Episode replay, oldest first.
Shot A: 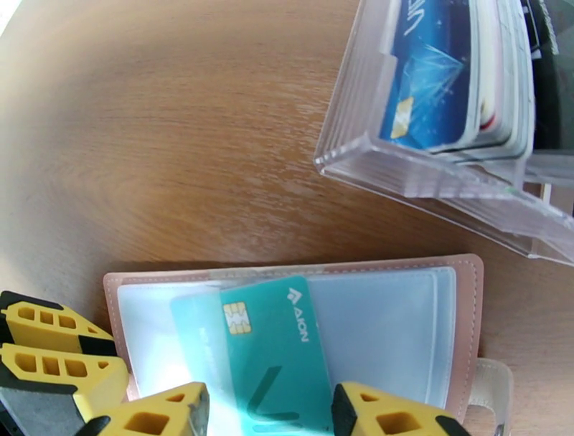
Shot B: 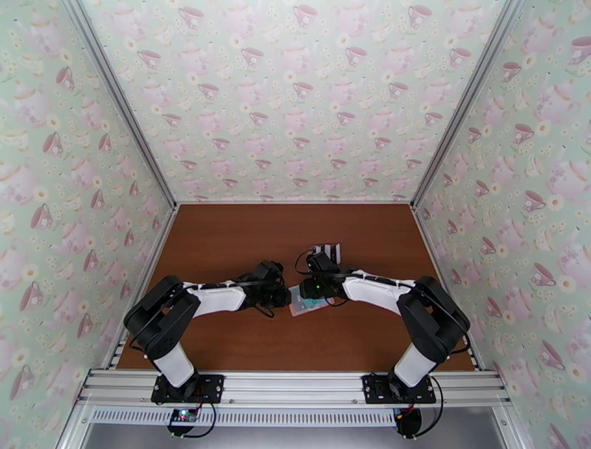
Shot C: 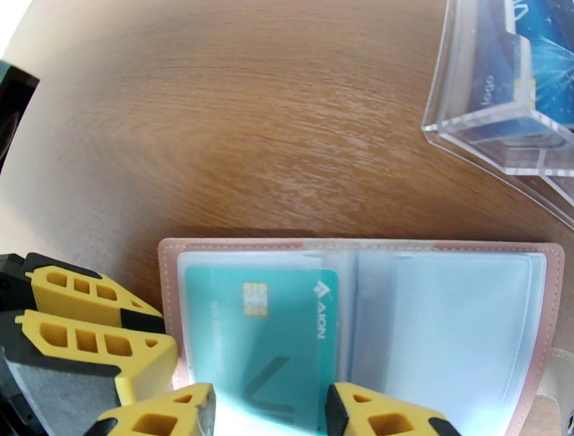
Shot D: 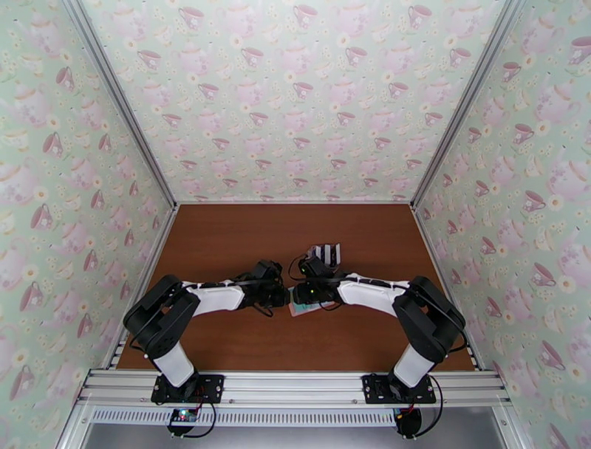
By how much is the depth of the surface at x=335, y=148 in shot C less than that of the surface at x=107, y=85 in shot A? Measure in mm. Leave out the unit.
30
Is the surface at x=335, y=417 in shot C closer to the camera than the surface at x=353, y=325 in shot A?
yes
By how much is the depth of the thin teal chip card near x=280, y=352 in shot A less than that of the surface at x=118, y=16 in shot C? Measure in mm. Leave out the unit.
24
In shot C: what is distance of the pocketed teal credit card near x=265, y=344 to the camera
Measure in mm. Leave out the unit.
99
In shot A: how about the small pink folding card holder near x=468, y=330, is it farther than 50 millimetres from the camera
yes
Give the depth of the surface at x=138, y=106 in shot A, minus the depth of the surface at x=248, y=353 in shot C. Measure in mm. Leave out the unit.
23
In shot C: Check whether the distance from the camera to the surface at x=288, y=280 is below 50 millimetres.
no
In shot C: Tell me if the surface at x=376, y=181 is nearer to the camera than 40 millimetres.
no
